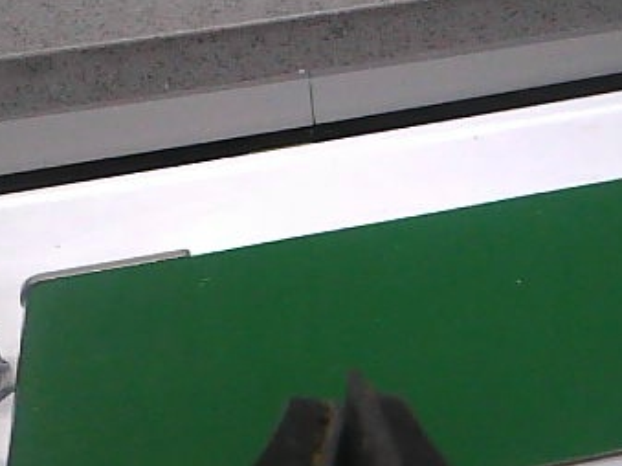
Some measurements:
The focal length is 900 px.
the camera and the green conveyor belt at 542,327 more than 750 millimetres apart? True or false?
false
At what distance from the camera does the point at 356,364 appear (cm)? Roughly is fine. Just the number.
37
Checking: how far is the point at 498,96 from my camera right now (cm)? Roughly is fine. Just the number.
61
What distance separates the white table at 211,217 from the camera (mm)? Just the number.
557
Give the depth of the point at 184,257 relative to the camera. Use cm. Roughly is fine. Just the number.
43
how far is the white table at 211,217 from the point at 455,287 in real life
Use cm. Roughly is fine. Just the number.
21
